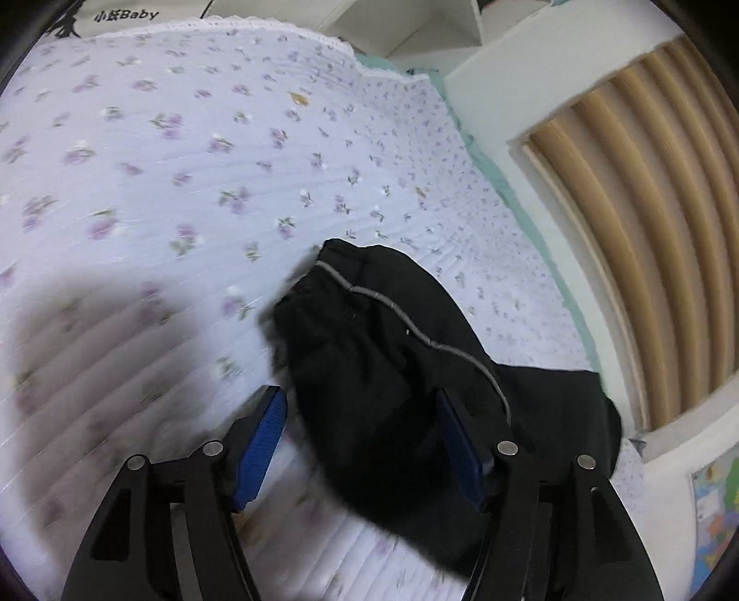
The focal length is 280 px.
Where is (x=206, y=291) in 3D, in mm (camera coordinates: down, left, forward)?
(-10, 69, 110)

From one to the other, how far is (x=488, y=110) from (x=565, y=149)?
27.3 cm

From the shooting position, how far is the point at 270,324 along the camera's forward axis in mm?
130

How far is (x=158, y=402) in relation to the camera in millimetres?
80

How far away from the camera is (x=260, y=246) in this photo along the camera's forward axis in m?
0.141

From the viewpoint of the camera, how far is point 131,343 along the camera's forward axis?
3.10 inches

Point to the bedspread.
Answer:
(185, 162)

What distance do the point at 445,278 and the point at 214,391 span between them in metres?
0.231

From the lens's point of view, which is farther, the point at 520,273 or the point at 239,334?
the point at 520,273

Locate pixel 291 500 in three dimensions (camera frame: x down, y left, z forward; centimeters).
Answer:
(7.8, 3.1, 9.9)

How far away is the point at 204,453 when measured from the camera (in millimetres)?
67

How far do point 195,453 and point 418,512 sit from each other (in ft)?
0.345

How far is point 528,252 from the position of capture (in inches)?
25.27

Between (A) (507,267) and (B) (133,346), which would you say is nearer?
(B) (133,346)

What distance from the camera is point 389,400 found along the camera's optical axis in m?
0.125

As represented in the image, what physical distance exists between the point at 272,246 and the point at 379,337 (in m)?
0.076

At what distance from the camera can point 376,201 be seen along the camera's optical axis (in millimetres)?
247
